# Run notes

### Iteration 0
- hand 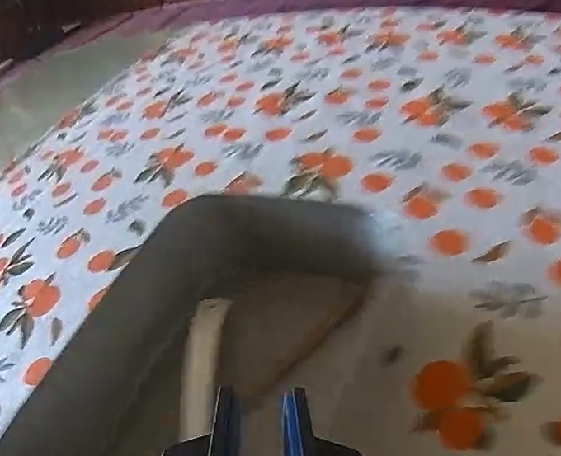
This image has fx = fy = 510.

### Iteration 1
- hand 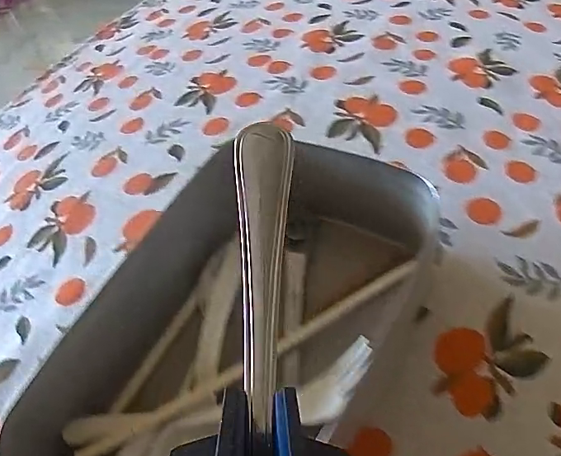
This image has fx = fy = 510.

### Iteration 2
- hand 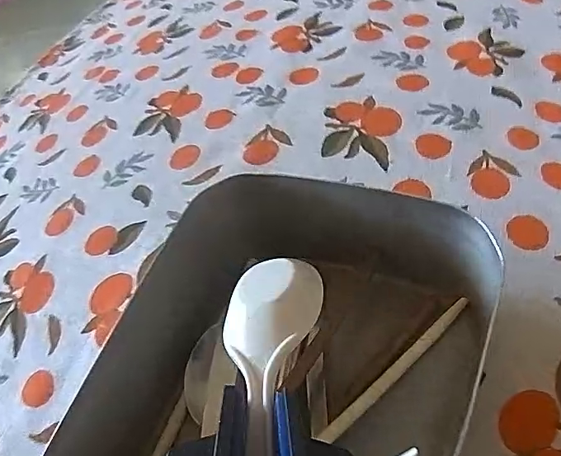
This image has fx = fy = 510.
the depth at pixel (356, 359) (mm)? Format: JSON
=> {"estimate_mm": 201}
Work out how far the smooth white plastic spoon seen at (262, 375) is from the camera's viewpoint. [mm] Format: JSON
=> {"estimate_mm": 128}
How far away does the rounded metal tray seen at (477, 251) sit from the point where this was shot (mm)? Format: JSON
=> {"estimate_mm": 174}
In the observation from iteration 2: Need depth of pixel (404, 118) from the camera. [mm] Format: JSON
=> {"estimate_mm": 292}
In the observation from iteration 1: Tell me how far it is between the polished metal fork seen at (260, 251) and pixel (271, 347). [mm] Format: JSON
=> {"estimate_mm": 28}
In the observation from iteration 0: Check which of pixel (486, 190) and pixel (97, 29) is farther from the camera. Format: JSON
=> {"estimate": "pixel (97, 29)"}
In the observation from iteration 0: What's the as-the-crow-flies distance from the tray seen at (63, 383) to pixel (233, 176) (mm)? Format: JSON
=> {"estimate_mm": 216}
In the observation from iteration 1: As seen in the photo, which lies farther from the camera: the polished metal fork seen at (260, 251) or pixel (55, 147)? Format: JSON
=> {"estimate": "pixel (55, 147)"}
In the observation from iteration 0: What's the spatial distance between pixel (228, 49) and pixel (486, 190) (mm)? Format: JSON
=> {"estimate_mm": 423}
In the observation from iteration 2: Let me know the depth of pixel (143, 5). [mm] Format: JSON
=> {"estimate_mm": 513}
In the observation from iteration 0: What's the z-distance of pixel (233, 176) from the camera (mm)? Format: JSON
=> {"estimate_mm": 380}
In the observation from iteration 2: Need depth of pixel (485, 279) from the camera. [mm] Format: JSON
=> {"estimate_mm": 175}
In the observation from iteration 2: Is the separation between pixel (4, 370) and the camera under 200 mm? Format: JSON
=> {"estimate": false}
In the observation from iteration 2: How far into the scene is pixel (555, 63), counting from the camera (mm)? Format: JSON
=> {"estimate_mm": 301}
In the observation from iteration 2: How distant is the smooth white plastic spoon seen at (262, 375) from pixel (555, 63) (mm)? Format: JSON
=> {"estimate_mm": 303}
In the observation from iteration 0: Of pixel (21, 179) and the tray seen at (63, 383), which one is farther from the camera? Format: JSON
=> {"estimate": "pixel (21, 179)"}
